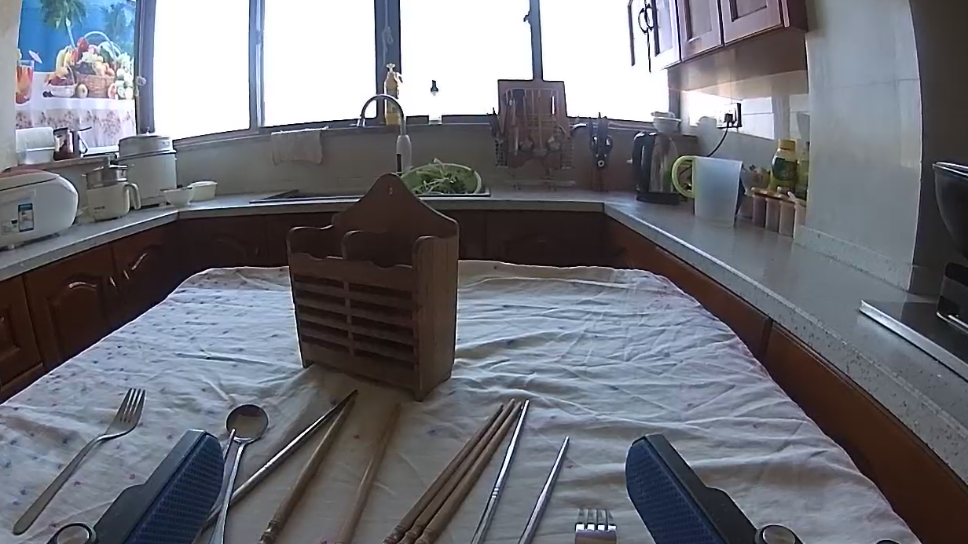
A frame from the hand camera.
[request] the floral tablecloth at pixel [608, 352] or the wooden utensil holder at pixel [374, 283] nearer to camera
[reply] the wooden utensil holder
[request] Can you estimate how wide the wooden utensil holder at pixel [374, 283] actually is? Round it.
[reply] 16 cm
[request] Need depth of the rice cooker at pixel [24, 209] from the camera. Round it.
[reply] 101 cm
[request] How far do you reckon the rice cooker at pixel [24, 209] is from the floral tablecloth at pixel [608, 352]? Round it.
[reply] 146 cm
